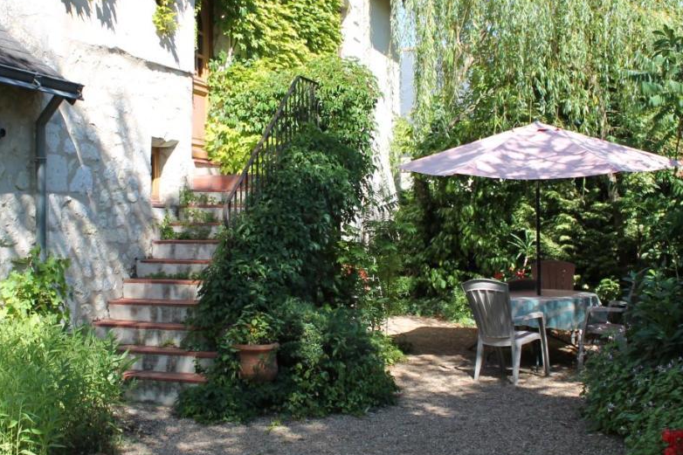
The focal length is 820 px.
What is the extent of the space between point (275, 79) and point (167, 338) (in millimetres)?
3487

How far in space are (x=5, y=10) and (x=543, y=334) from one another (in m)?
5.37

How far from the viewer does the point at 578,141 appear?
25.1ft

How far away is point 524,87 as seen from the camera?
388 inches

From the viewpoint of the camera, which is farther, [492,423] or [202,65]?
[202,65]

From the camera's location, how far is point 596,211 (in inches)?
420

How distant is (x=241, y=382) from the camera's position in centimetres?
607

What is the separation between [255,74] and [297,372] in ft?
13.9

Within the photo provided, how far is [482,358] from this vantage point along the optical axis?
7523 millimetres

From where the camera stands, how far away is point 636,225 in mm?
10156

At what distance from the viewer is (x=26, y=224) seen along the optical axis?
6.48 metres

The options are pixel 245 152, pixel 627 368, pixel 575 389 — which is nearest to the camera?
pixel 627 368

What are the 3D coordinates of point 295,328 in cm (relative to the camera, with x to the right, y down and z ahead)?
(-35, 77, 628)

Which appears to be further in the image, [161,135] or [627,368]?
[161,135]

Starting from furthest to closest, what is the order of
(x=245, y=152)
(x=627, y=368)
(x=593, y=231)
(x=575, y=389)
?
(x=593, y=231) → (x=245, y=152) → (x=575, y=389) → (x=627, y=368)

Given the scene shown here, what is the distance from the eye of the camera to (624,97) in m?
9.76

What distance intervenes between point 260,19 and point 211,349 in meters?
4.64

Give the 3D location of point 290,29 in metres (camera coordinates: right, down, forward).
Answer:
(-0.64, -2.46, 10.18)

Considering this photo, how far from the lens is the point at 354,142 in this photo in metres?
8.59

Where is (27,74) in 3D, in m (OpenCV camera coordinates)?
(-2.28, -1.11, 5.85)

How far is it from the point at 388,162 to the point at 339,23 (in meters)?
3.10

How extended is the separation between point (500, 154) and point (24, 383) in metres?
4.73

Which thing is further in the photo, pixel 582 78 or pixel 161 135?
pixel 582 78
